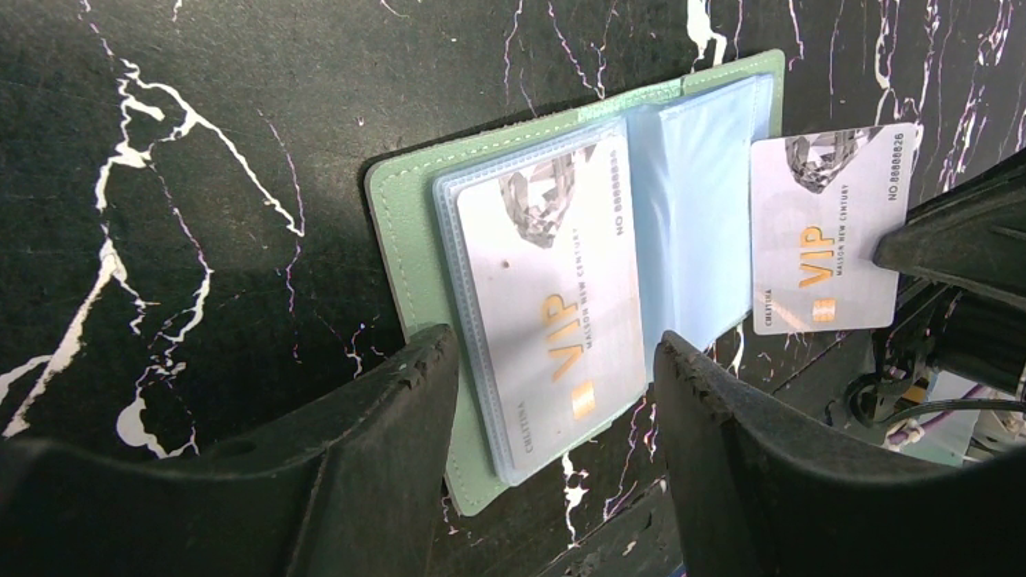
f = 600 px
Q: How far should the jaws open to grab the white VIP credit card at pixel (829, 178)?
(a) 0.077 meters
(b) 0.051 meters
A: (b) 0.051 meters
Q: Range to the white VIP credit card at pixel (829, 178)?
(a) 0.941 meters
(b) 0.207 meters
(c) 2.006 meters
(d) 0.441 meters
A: (b) 0.207 meters
